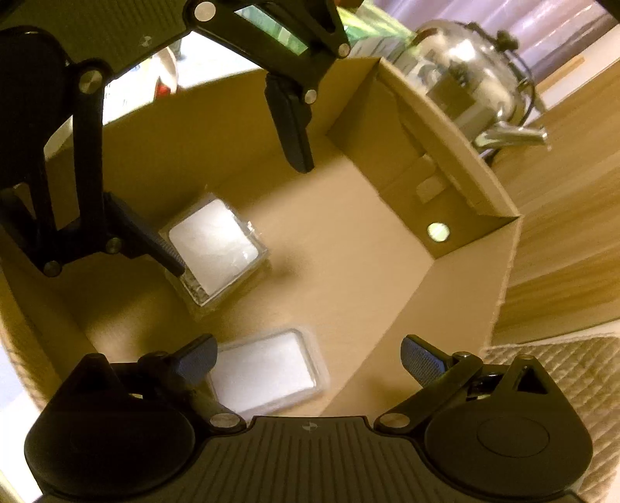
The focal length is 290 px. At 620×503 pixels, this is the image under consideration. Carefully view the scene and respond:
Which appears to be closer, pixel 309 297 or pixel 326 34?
pixel 326 34

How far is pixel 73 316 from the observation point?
164 mm

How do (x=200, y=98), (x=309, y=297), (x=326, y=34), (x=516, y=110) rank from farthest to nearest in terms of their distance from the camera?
(x=516, y=110)
(x=309, y=297)
(x=200, y=98)
(x=326, y=34)

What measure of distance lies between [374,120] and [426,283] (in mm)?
183

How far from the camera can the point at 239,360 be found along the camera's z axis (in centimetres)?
21.1

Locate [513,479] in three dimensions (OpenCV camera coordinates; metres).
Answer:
(0.037, 0.038, 0.032)

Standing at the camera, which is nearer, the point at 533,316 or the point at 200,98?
the point at 200,98

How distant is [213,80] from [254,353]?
0.190 m

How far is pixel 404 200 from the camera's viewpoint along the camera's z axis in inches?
12.12

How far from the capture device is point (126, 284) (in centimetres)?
19.0

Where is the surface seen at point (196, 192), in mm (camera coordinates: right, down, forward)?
(-93, -64, 225)

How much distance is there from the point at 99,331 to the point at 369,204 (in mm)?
291

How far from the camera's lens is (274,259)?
25.1cm

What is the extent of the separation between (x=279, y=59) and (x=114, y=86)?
0.744 ft

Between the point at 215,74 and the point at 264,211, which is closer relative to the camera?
the point at 264,211

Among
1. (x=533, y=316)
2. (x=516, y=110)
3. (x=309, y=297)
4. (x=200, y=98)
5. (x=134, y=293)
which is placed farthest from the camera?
(x=533, y=316)

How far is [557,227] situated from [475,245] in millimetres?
370

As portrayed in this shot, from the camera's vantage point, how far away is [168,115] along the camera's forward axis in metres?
0.124

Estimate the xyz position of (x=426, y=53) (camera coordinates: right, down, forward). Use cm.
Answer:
(17.2, -31.7, 31.2)

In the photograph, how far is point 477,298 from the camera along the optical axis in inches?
7.50

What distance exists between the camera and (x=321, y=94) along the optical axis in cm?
22.4

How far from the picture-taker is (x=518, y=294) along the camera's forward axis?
0.575 m

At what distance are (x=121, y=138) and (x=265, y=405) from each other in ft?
0.666
